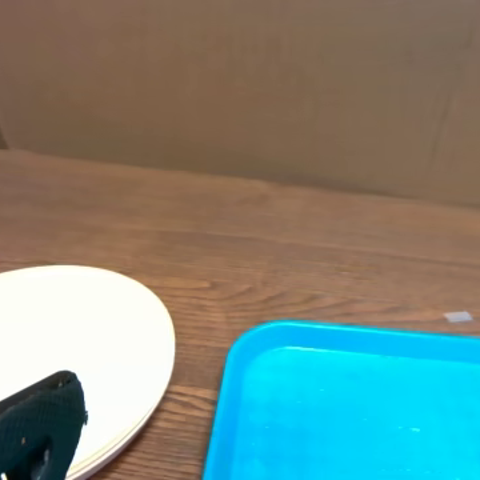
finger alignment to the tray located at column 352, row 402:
right: 1.6 inches, down: 6.3 inches
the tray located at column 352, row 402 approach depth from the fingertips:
5.9 inches
